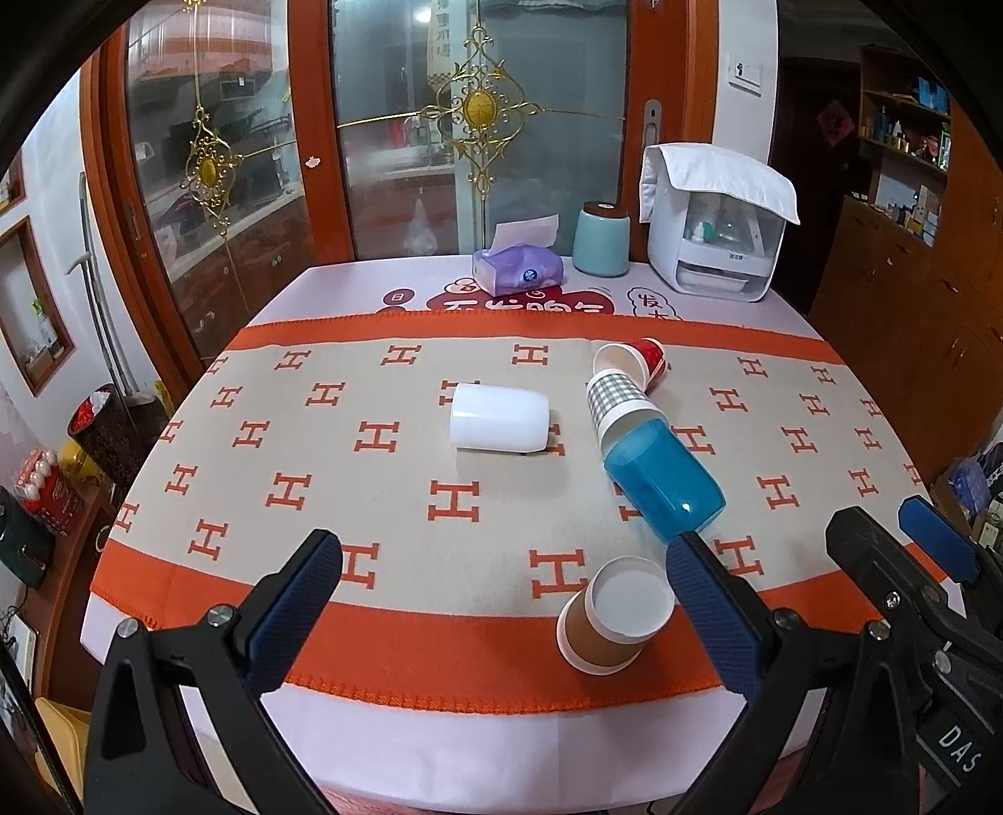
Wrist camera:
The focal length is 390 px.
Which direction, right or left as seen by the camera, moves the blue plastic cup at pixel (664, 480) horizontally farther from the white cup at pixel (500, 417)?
right
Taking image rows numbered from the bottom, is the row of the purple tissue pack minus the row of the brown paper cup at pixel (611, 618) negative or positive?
positive
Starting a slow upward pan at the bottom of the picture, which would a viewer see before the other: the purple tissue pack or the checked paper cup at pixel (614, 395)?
the checked paper cup
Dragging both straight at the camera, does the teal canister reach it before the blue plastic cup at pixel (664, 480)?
no
